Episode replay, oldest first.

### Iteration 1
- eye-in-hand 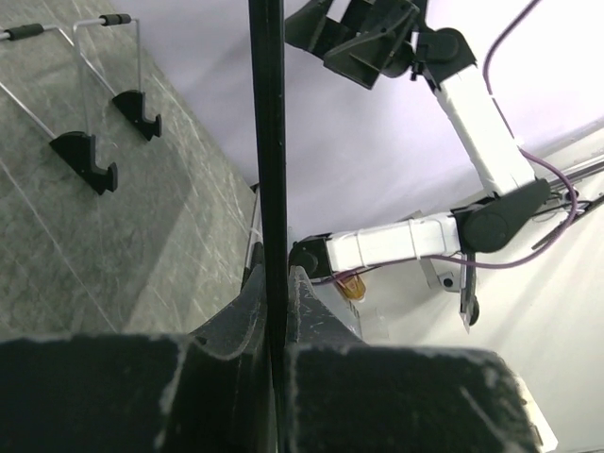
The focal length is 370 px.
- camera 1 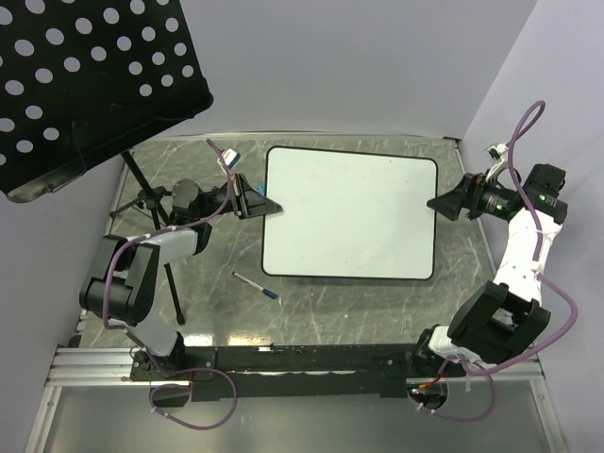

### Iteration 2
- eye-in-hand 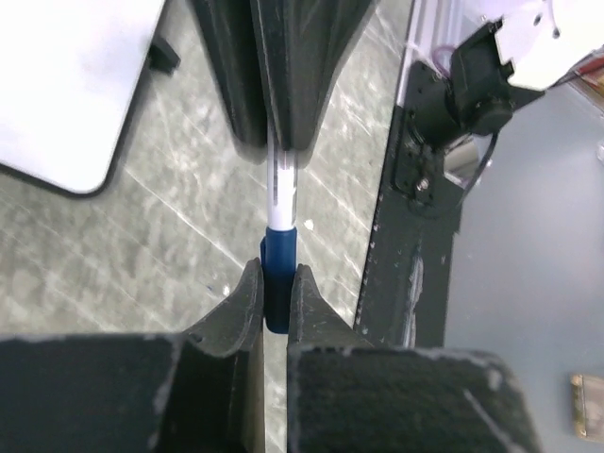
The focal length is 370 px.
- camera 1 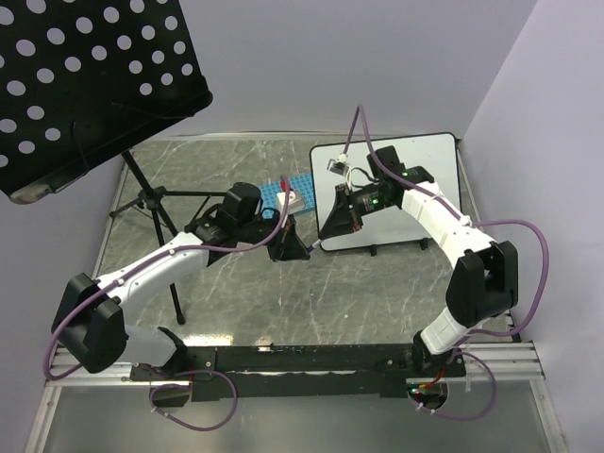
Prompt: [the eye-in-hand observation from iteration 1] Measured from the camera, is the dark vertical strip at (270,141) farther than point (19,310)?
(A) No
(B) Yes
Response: A

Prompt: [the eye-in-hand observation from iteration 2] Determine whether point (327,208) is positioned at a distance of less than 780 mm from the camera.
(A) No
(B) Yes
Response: B

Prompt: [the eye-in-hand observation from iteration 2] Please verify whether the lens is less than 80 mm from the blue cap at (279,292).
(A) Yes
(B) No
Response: B

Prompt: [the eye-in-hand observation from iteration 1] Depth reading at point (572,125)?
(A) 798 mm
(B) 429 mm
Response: A

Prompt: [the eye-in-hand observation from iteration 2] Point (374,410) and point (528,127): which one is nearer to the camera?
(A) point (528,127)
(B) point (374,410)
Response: B

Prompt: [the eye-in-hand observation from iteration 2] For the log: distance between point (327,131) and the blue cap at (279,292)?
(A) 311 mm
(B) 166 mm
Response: A

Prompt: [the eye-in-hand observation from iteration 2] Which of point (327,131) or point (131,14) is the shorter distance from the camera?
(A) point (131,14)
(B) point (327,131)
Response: A

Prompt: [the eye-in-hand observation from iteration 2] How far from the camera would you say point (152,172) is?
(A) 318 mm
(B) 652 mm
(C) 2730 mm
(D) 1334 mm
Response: A

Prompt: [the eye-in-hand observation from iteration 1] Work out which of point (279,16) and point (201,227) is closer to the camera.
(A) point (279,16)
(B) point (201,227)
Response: A

